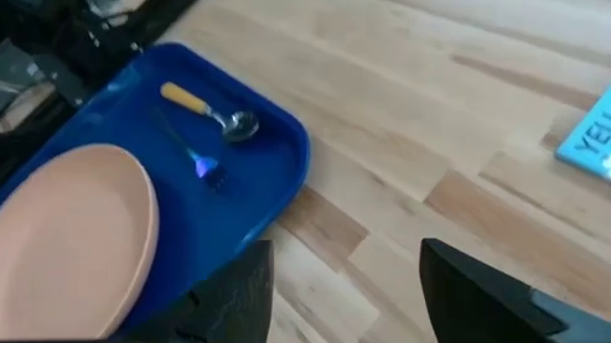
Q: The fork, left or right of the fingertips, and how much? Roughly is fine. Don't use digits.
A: Left: five inches
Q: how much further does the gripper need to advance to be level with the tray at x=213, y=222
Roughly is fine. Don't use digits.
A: Ten inches
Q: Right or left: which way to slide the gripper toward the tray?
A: Left
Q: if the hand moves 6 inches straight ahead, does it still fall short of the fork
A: Yes
